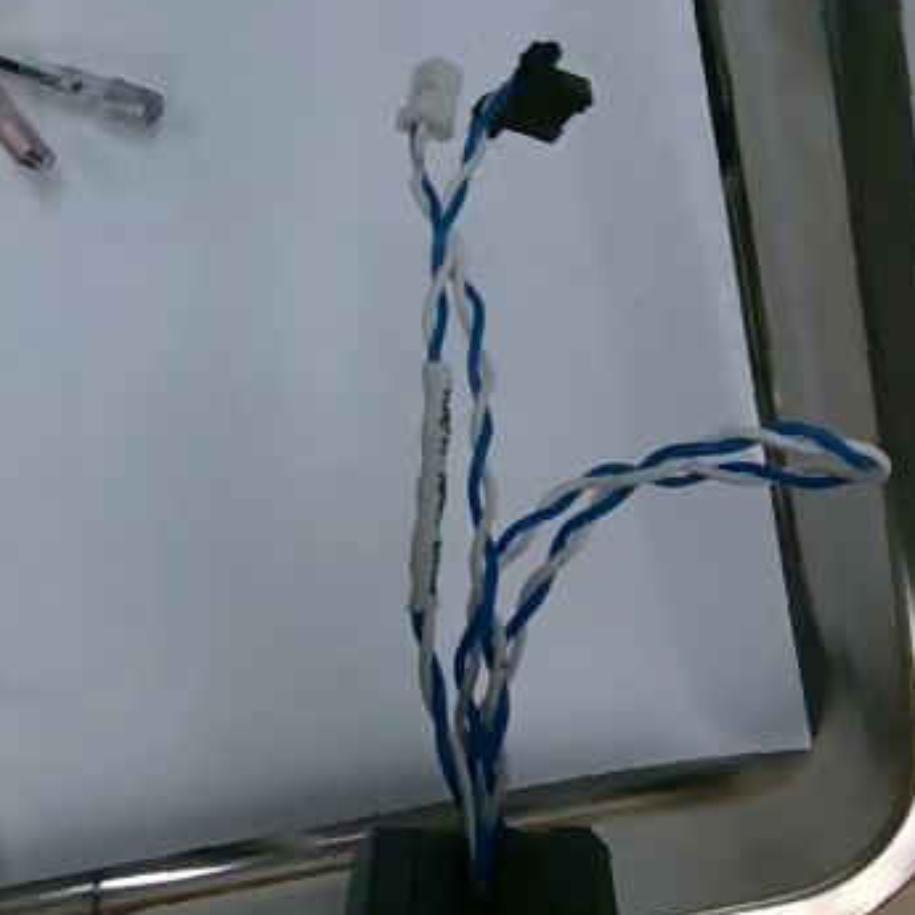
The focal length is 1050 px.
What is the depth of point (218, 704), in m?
0.206
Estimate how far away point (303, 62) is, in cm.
18.1
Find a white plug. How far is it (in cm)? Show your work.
Location: (433, 94)
Opposite edges: (425, 125), (440, 58)
Size in the image = sqrt((440 - 425)^2 + (125 - 58)^2) = 69 px
Real size: about 1.2 cm
Depth = focal length * real size / size in the image = 1050 * 1.2 / 69 = 18.3 cm
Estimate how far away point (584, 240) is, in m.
0.189
